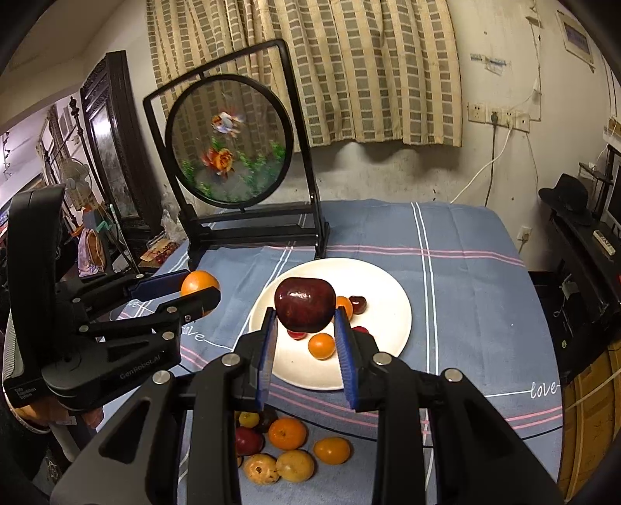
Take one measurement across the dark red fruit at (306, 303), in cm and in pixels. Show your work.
Physical size ≈ 3.2 cm
Edges: (297, 277), (316, 332)
Apparent size = √((316 - 297)² + (332 - 277)²) = 58 px
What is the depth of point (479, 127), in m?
0.720
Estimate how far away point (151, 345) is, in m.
0.095
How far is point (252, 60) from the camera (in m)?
0.697
